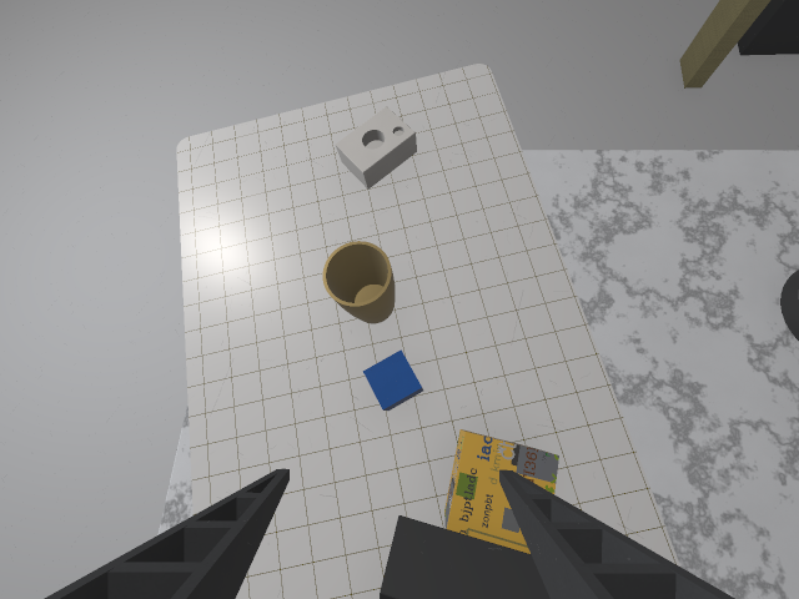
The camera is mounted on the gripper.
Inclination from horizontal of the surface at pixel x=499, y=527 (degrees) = 0°
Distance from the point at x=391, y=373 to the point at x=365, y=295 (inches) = 3.4 in
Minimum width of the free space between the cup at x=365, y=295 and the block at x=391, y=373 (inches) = 1.3 in
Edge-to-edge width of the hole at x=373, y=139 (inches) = 0.9 in
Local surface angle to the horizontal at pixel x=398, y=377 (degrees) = 0°
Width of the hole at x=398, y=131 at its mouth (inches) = 0.4 in
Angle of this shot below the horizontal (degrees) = 72°
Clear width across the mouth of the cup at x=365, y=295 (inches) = 1.8 in
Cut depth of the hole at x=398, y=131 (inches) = 0.2 in
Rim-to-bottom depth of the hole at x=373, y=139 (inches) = 0.6 in
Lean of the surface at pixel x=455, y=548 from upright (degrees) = 55°
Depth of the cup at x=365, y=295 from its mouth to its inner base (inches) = 3.0 in
